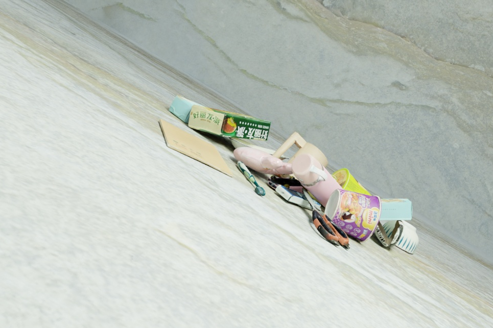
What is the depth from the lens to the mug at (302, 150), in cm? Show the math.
Opposite edges: (287, 138), (325, 167)
True span across the view ≈ 12.2 cm
Span in the image = √((325 - 287)² + (167 - 138)²) = 48 px
Focal length ≈ 470 px
Depth = focal length × true span / span in the image = 470 × 12.2 / 48 = 119.5 cm
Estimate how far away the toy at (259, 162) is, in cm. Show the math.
Opposite edges: (234, 150), (291, 173)
True span across the view ≈ 14.8 cm
Span in the image = √((291 - 234)² + (173 - 150)²) = 61 px
Depth = focal length × true span / span in the image = 470 × 14.8 / 61 = 114.0 cm
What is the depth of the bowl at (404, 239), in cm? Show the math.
Opposite edges: (383, 224), (417, 246)
True span across the view ≈ 11.8 cm
Span in the image = √((417 - 383)² + (246 - 224)²) = 40 px
Depth = focal length × true span / span in the image = 470 × 11.8 / 40 = 138.7 cm
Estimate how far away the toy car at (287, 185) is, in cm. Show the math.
Opposite edges: (267, 180), (302, 186)
True span across the view ≈ 8.4 cm
Span in the image = √((302 - 267)² + (186 - 180)²) = 36 px
Depth = focal length × true span / span in the image = 470 × 8.4 / 36 = 109.7 cm
